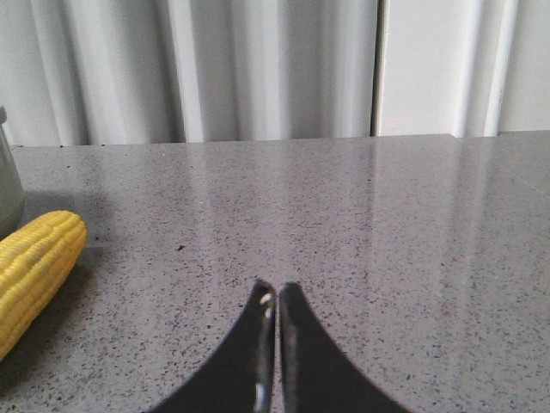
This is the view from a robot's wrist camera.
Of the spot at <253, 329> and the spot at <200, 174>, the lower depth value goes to the spot at <253, 329>.
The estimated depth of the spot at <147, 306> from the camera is 10.9 inches.
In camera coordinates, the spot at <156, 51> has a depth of 26.0 inches.
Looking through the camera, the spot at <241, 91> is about 26.9 inches away.
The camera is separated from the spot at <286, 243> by 13.9 inches.
